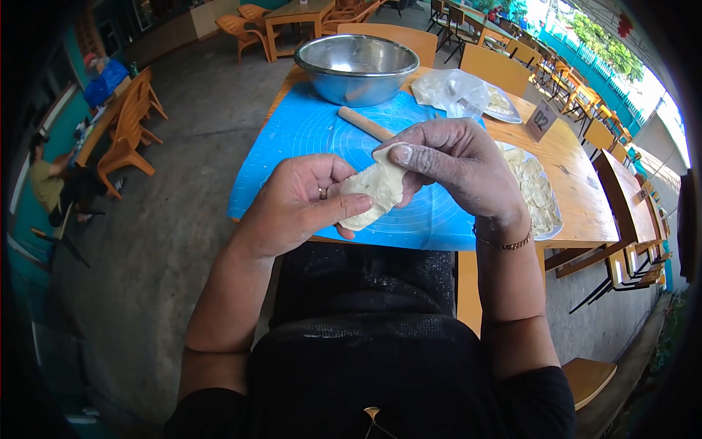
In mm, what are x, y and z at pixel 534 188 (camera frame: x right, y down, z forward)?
(413, -81, 382)

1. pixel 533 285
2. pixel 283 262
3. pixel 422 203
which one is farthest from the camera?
pixel 283 262

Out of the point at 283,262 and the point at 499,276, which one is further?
the point at 283,262

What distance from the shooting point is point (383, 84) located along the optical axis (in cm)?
40.0

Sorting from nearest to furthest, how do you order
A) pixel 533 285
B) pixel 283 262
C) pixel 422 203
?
pixel 533 285 → pixel 422 203 → pixel 283 262

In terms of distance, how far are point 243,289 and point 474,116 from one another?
1.811ft

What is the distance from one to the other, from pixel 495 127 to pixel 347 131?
40.3cm

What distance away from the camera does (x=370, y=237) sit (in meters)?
0.33

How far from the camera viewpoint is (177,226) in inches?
44.58

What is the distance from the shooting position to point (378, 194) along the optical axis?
187 mm

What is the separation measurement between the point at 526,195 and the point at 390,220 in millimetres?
319

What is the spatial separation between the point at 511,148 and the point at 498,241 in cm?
37.4

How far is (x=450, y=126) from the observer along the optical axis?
0.15 meters

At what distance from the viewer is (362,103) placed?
1.425 feet

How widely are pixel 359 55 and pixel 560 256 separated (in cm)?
134.6

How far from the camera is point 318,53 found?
447 mm

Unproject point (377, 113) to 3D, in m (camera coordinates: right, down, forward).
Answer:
(0.055, -0.239, 0.440)

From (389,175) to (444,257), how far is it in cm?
40.5

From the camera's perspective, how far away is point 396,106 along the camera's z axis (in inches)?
17.89

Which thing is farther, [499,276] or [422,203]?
[422,203]

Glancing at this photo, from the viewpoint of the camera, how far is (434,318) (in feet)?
0.83

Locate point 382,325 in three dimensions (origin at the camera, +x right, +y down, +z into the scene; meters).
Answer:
(0.036, 0.119, 0.246)

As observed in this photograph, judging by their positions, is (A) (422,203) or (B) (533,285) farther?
(A) (422,203)
